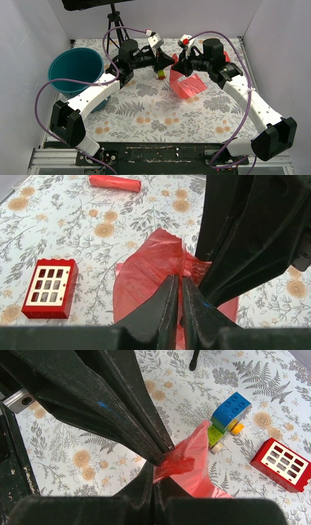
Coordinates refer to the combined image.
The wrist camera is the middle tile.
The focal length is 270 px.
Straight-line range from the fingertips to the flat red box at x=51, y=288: 353 millimeters.
